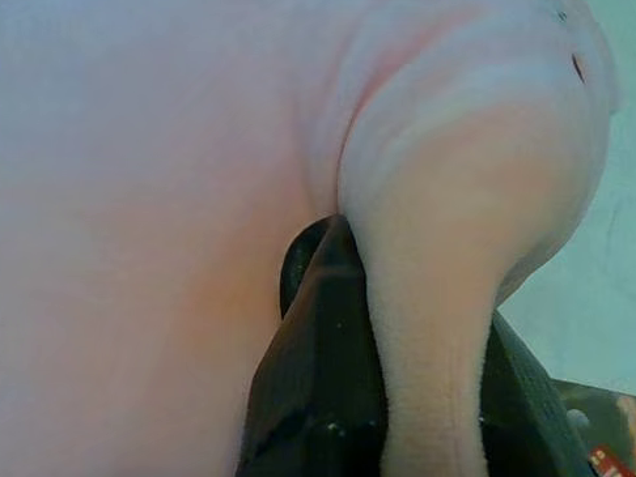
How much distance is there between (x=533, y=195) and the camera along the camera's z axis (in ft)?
0.243

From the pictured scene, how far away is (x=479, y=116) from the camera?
0.076 metres

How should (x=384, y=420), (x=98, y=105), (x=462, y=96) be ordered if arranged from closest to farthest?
(x=384, y=420), (x=462, y=96), (x=98, y=105)

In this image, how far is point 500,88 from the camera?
0.265 ft

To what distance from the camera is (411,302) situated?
2.45 inches

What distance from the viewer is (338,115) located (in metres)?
0.107

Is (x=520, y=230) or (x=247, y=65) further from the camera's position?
(x=247, y=65)

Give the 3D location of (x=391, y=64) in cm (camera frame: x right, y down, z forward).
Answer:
(1.4, -3.4, 10.1)

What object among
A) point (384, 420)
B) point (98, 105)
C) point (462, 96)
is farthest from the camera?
point (98, 105)

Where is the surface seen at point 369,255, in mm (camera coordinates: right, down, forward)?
(7, 2, 69)

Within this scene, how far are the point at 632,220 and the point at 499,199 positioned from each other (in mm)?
313

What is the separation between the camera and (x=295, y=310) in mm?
68

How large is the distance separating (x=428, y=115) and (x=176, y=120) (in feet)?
0.198

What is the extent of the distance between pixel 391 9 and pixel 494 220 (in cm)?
6.7

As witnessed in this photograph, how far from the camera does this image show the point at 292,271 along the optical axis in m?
0.082

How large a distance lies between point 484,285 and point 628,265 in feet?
0.912

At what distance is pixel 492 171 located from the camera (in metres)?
0.072

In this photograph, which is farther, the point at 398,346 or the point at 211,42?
the point at 211,42

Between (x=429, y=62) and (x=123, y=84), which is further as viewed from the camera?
(x=123, y=84)

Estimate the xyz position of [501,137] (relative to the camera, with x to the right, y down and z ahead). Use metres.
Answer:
(0.026, -0.014, 0.075)

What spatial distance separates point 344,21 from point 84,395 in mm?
91

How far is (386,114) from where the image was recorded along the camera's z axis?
0.088 metres
